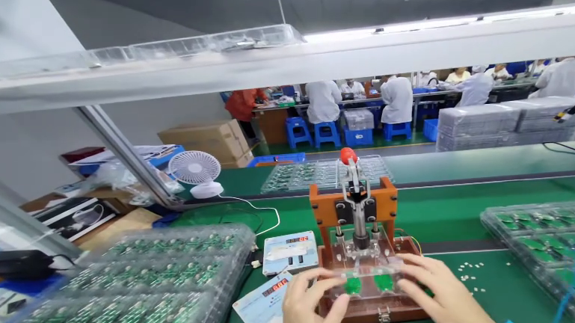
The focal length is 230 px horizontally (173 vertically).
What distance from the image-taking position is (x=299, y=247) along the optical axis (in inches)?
19.81

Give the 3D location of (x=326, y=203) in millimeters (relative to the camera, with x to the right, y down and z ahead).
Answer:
(54, 79, 318)

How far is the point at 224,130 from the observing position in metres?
2.29

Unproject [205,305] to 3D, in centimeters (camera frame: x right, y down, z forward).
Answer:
(-13.9, 32.4, 38.7)

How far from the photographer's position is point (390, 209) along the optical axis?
0.31m

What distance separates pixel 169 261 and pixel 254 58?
539 millimetres

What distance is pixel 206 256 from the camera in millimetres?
517

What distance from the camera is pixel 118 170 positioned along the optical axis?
3.191 ft

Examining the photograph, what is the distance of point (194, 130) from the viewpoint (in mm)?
2253

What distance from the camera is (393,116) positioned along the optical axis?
3.37 meters

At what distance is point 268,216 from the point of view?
2.431 feet

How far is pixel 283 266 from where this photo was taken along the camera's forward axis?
0.46 m

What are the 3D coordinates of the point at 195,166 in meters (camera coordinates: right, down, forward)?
(-0.310, 0.034, 0.920)
